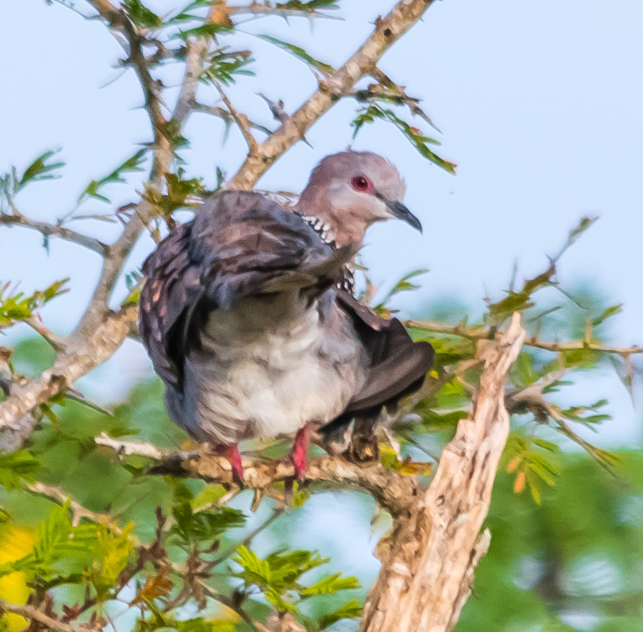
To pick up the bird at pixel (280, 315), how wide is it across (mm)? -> 130 mm or so.
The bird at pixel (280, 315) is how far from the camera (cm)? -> Estimated at 55.6 cm.
